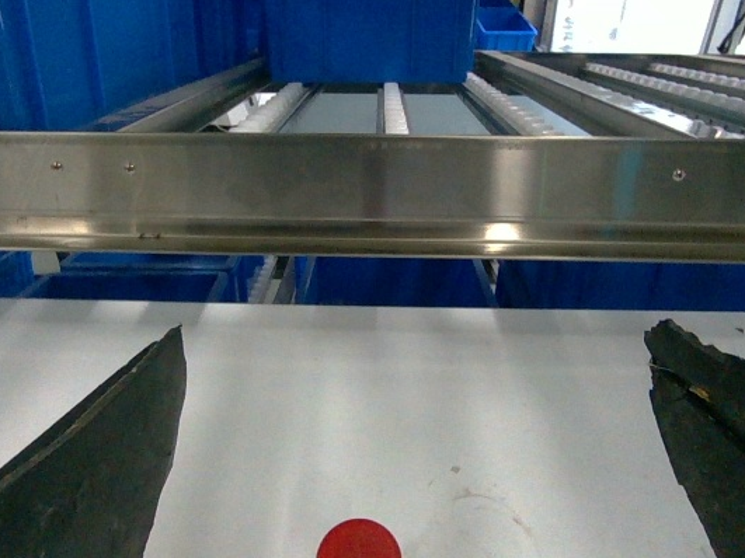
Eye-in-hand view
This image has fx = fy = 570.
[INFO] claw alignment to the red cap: left: 1.0 centimeters, down: 15.4 centimeters
